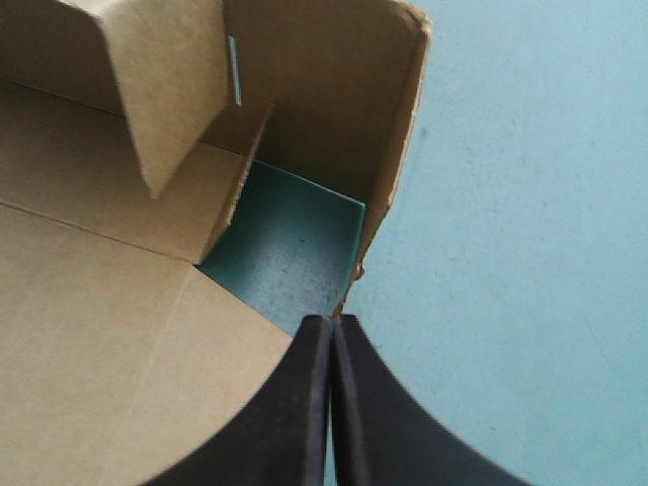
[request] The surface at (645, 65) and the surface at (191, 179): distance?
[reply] Between the surface at (645, 65) and the surface at (191, 179), the distance is 439 mm.
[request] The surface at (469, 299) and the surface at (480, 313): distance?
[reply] Between the surface at (469, 299) and the surface at (480, 313), the distance is 12 mm.
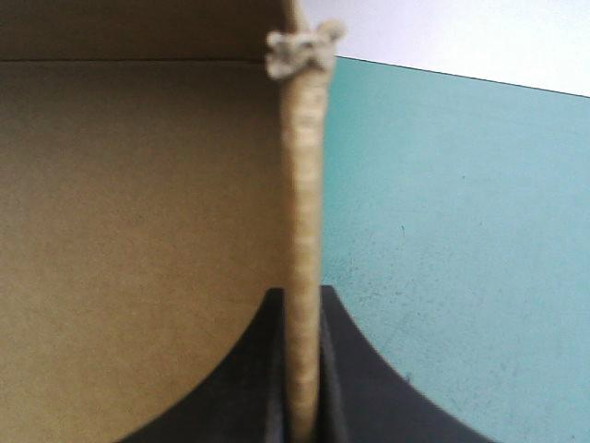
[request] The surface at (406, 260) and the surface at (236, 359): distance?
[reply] Between the surface at (406, 260) and the surface at (236, 359), the distance is 394 mm.
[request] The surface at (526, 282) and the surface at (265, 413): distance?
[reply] Between the surface at (526, 282) and the surface at (265, 413), the distance is 430 mm.
